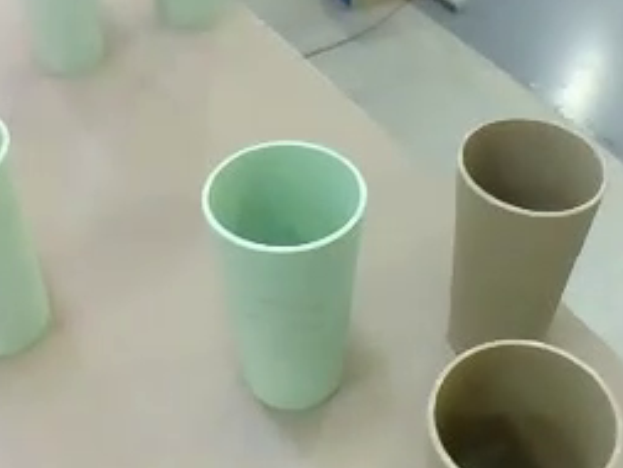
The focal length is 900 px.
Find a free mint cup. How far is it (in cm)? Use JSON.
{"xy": [284, 203], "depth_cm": 53.9}
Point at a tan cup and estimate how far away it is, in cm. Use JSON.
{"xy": [525, 424], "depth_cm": 44.6}
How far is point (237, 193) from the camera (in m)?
0.52
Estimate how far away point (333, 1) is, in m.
2.52
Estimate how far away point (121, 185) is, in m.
0.73
